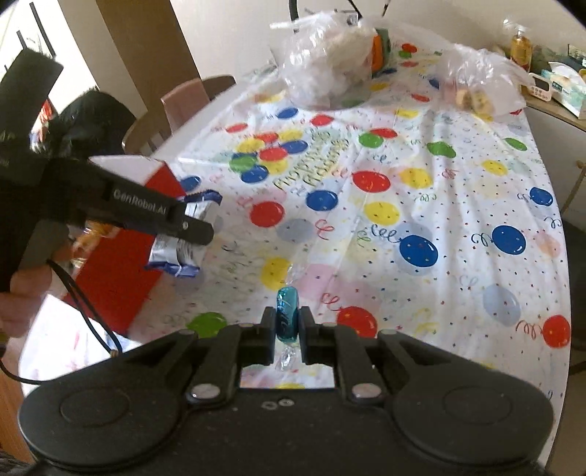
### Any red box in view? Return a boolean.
true

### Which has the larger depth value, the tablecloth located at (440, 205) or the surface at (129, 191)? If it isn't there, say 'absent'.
the tablecloth located at (440, 205)

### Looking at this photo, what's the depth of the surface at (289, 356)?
9.5 in

